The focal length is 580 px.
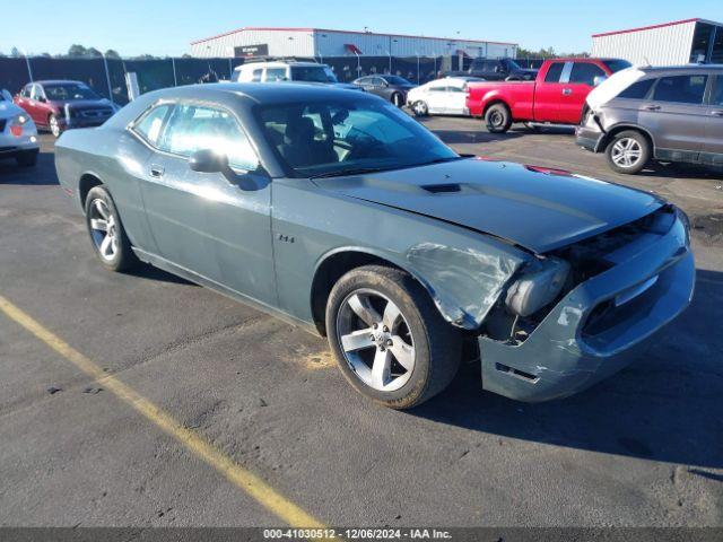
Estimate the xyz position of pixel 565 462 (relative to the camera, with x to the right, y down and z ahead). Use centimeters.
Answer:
(97, 92, 275)

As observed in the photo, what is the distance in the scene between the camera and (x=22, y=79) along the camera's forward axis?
78.5ft

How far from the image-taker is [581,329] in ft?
8.11

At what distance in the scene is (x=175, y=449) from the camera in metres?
2.87

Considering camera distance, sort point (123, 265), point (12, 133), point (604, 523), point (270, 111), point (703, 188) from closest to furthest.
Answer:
1. point (604, 523)
2. point (270, 111)
3. point (123, 265)
4. point (703, 188)
5. point (12, 133)

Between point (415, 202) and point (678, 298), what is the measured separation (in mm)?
1507

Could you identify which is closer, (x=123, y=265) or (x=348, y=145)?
(x=348, y=145)

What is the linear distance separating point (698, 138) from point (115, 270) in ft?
27.3

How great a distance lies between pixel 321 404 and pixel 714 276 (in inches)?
152

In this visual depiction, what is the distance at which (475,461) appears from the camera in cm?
277

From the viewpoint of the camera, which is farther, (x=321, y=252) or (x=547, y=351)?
(x=321, y=252)

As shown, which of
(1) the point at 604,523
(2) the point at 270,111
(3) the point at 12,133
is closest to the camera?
(1) the point at 604,523

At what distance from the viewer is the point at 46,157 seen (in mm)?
12664

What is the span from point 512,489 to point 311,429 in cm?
105

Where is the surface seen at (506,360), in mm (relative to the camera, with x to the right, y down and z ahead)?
(660, 408, 2615)

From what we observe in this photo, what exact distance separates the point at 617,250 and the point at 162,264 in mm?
3324

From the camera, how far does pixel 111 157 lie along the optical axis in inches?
186

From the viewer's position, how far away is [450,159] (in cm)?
414

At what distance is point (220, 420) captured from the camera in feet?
10.2

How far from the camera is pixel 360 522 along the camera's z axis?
240 cm

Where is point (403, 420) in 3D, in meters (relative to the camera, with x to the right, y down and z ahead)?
(0.23, 0.80, 3.08)

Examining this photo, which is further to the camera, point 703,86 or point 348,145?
point 703,86

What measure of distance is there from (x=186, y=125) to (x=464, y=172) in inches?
81.1
